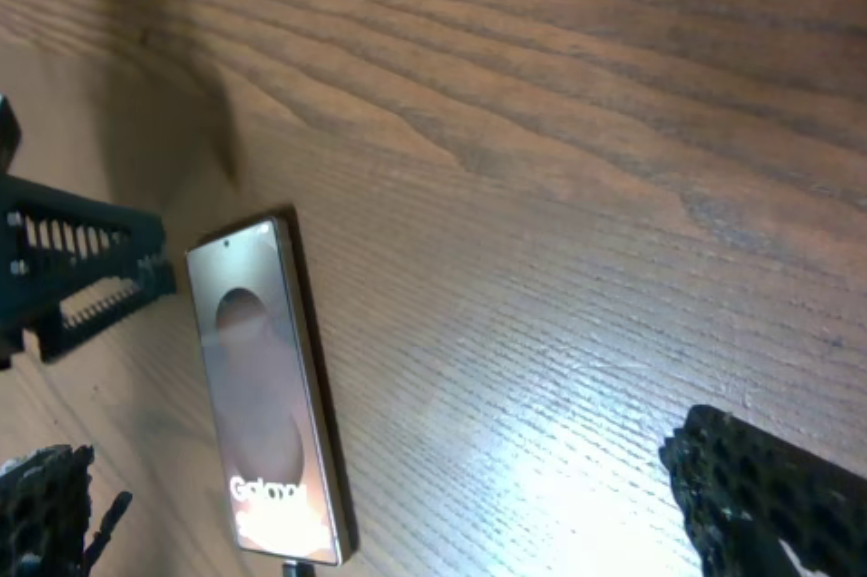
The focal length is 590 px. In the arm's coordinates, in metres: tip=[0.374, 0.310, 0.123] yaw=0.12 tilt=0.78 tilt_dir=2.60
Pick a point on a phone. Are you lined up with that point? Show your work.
Phone: pixel (242, 265)
Spot straight below the gripper: (596, 374)
Error right in the image ≈ -0.163 m
Error up in the image ≈ 0.038 m
Image right, in the arm's axes = (cos(yaw), sin(yaw)) = (cos(0.12), sin(0.12)) = (0.993, 0.120)
Image up, in the arm's axes = (-sin(yaw), cos(yaw)) = (-0.120, 0.993)
Move = error right × image right + error up × image up = -0.163 × (0.993, 0.120) + 0.038 × (-0.120, 0.993) = (-0.166, 0.018) m
Goal = tip + move = (0.374, 0.310) + (-0.166, 0.018) = (0.208, 0.328) m
Distance to move = √((-0.166)² + 0.018²) = 0.167 m
Lined up (within 0.02 m)? 0.167 ≥ 0.02, so no
